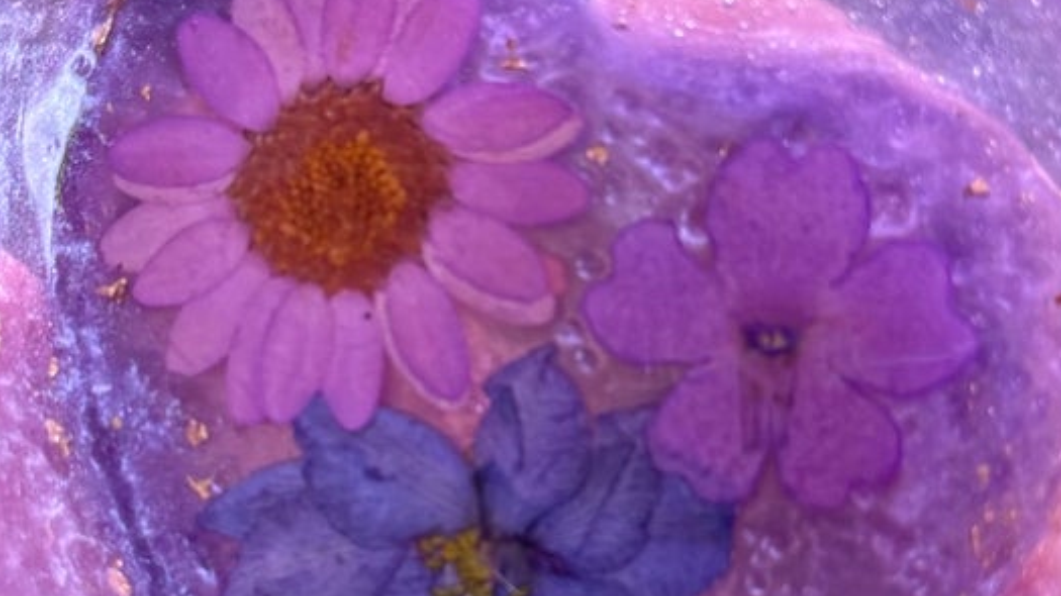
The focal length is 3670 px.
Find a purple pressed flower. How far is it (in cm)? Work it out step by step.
Position in the image: (471, 570)
Opposite edges: (225, 574), (728, 564)
Apparent size = √((728 - 225)² + (574 - 564)²) = 503 px
Actual size ≈ 3.2 cm
Depth = focal length · actual size / apparent size = 3670 · 3.2 / 503 = 23.3 cm
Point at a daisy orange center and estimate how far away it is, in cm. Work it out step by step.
Position in the image: (340, 186)
Opposite edges: (263, 257), (415, 118)
Apparent size = √((415 - 263)² + (257 - 118)²) = 206 px
Actual size ≈ 1.3 cm
Depth = focal length · actual size / apparent size = 3670 · 1.3 / 206 = 23.2 cm
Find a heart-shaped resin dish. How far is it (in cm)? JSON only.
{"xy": [504, 332], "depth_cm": 23.7}
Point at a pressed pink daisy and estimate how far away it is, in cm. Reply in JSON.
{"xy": [342, 186], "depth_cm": 23.6}
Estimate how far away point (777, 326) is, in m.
0.232
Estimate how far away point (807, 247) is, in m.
0.230
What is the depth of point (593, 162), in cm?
23.5
